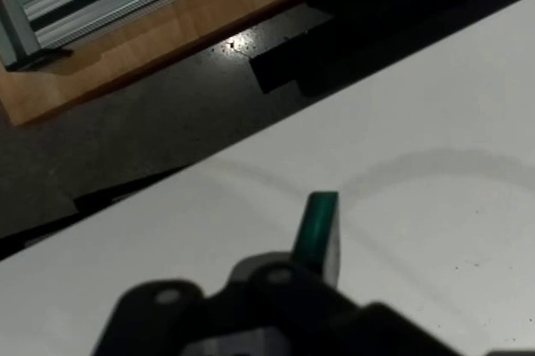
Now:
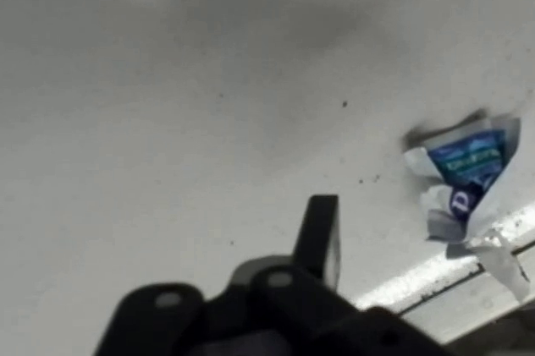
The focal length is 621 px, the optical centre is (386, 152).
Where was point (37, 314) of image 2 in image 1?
out of view
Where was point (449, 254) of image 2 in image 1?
out of view
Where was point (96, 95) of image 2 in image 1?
hidden
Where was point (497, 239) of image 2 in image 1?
out of view
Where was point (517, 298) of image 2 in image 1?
out of view
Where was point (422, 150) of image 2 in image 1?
hidden
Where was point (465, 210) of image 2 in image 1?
out of view
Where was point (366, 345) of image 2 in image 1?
on the gripper
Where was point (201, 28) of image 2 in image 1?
hidden
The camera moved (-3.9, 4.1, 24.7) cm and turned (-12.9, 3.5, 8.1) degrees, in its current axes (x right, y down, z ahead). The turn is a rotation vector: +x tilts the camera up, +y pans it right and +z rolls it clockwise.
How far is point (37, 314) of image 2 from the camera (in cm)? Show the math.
In image 1: out of view, so can't triangulate
Depth by eye ≈ 21.4 cm
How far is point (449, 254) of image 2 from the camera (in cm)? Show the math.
In image 1: out of view, so can't triangulate
Depth by eye ≈ 19.4 cm
